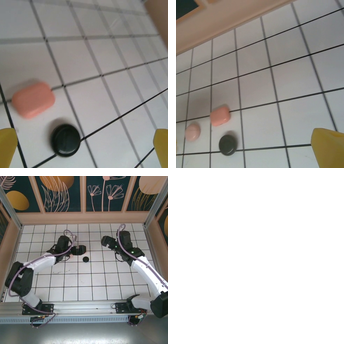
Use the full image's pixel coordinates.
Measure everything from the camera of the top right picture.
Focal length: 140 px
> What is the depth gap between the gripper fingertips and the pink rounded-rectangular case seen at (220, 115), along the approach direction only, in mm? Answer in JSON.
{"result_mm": 228}
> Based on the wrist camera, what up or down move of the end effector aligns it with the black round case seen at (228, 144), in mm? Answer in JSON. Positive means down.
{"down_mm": 206}
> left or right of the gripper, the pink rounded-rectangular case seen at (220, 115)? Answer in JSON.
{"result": "left"}
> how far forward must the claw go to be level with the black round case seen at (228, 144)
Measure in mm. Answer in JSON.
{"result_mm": 168}
